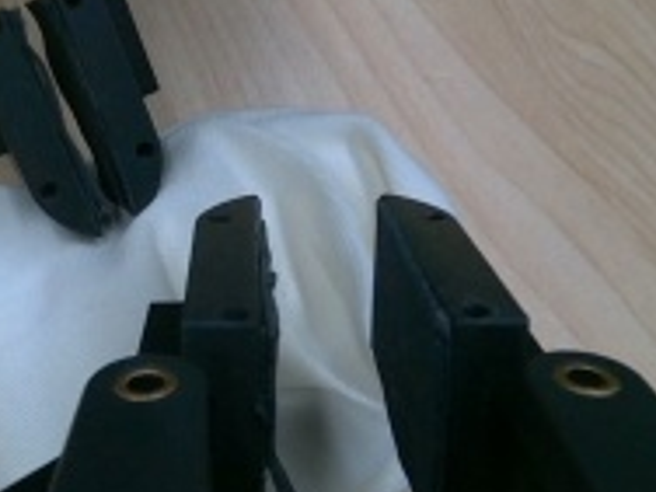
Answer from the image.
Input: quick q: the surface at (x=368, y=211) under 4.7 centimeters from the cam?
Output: No
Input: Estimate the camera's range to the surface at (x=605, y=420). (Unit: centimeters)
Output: 6.4 centimeters
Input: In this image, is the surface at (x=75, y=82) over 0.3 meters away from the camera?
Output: No
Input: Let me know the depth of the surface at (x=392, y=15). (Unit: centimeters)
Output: 19.3 centimeters
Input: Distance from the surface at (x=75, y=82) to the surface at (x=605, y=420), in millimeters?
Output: 93 millimeters
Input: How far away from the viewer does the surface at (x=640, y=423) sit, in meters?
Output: 0.064 meters
